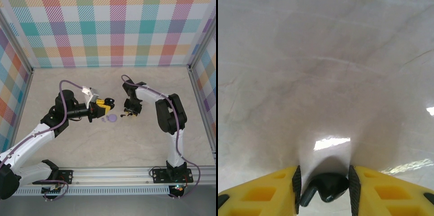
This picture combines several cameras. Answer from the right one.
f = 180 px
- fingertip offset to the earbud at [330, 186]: 0.3 cm right, 0.2 cm down, 0.6 cm back
